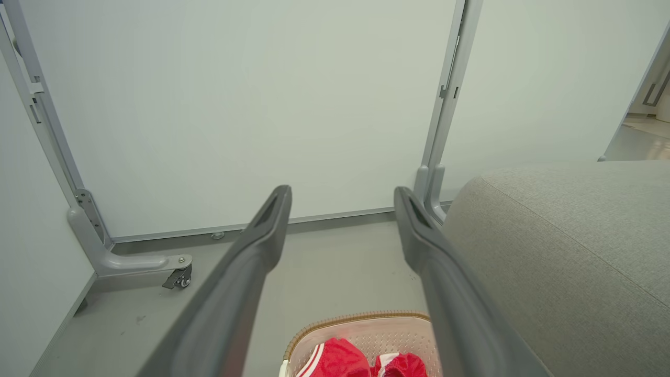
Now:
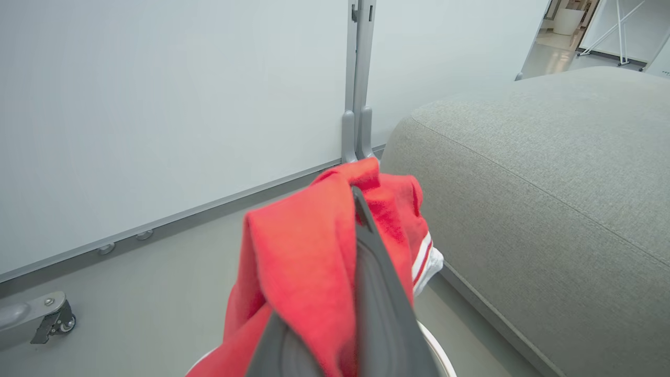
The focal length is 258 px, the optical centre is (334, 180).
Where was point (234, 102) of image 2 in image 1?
[338, 145]
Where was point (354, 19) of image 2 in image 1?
[441, 96]
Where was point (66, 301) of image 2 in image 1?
[190, 264]
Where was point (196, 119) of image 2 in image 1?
[309, 153]
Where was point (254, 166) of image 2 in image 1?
[339, 196]
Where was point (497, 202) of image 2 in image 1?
[549, 257]
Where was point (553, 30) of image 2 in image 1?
[655, 117]
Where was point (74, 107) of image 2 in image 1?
[239, 131]
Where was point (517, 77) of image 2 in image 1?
[600, 159]
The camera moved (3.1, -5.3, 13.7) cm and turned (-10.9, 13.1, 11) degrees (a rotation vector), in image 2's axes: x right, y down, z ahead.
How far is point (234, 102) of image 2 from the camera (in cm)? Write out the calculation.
Same point in image 1: (338, 145)
Lens distortion: small
With the camera's turn undone = (338, 145) rotated by (10.9, -13.1, -11) degrees = (265, 97)
Shift in x = 265 - 234 = 31 px
Pixels from centre = 265 - 334 = -69 px
Depth = (focal length · move right - pixels from centre · move ahead) / shift = (258 · 3.1 - (-69) · 13.7) / 31 = (799.8 - (-945.3)) / 31 = 1745.1 / 31 = 56.3 cm
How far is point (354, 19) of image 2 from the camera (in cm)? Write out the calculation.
Same point in image 1: (441, 96)
Lens distortion: small
With the camera's turn undone = (441, 96) rotated by (10.9, -13.1, -11) degrees = (361, 30)
Shift in y = 30 - 19 = 11 px
Pixels from centre = 30 - 180 = -150 px
Depth = (focal length · move down - pixels from centre · move ahead) / shift = (258 · (-5.3) - (-150) · 13.7) / 11 = (-1367.4 - (-2055)) / 11 = 687.6 / 11 = 62.5 cm
